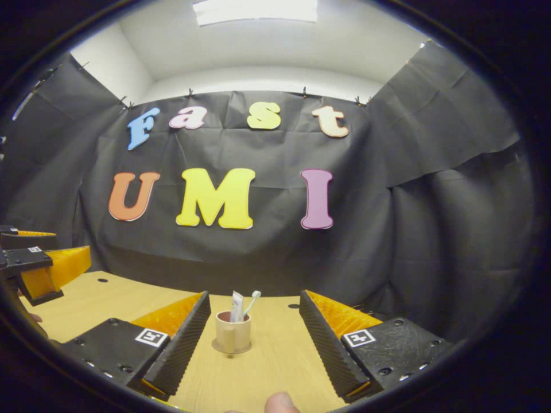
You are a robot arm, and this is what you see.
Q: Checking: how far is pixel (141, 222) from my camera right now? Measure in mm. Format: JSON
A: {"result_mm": 697}
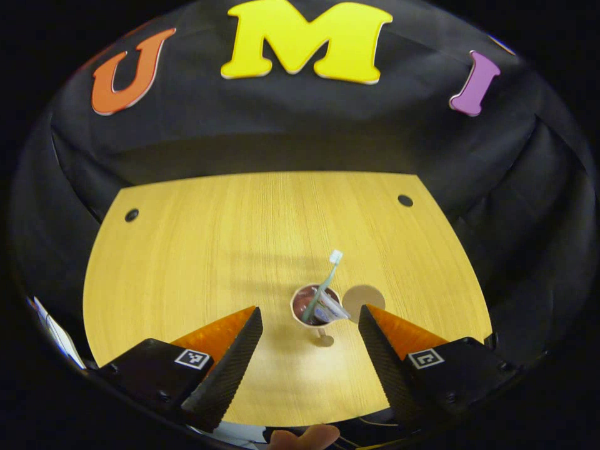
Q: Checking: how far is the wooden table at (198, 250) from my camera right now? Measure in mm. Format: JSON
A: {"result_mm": 413}
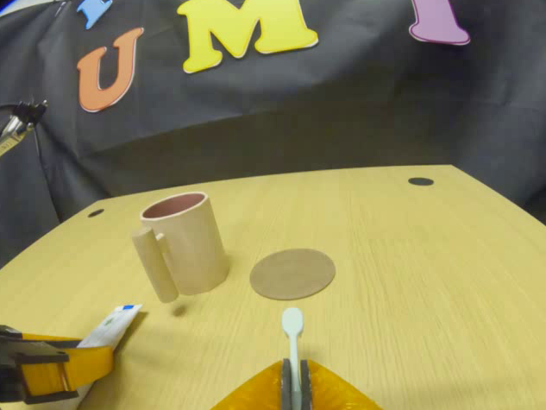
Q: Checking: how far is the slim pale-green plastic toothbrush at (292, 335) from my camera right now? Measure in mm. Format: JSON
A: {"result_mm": 143}
